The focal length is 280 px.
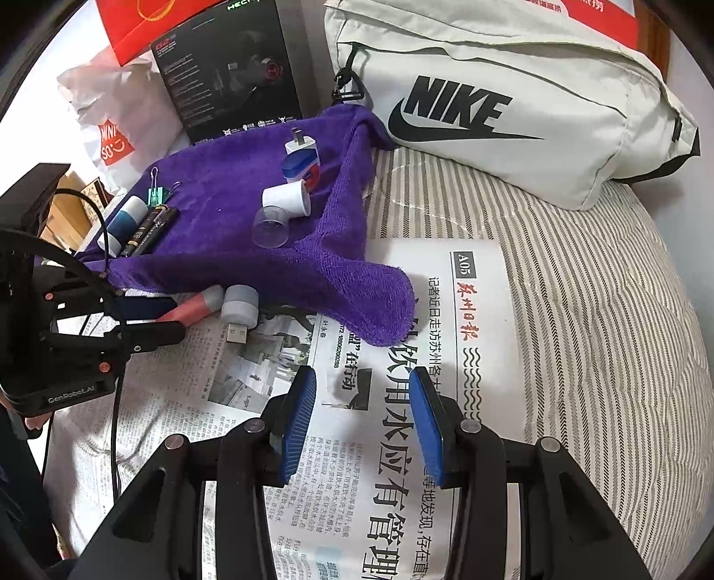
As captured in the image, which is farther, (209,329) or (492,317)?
(209,329)

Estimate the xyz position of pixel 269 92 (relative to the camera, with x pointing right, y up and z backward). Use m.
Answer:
(-0.120, 0.273, -0.292)

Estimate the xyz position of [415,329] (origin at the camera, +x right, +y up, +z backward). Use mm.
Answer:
(31, -21, -145)

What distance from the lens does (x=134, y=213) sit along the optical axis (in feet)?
0.798

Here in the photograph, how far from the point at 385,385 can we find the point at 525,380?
0.250 ft

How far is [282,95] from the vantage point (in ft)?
0.975

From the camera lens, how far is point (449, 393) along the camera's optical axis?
0.122 m

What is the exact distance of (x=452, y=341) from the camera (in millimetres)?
137

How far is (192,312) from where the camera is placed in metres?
0.163

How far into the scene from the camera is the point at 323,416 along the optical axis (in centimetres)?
12.7

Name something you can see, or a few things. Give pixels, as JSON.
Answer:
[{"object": "white Nike bag", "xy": [513, 89]}, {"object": "black product box", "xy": [231, 66]}, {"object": "striped bed cover", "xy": [603, 313]}]

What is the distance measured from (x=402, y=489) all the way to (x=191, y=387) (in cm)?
13.7

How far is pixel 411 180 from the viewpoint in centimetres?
22.9

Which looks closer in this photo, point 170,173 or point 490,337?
point 490,337

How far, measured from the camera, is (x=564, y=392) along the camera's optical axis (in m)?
0.113

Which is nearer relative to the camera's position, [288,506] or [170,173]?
[288,506]

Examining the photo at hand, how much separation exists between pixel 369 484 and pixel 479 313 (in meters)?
0.107

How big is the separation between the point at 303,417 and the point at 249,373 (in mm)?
68
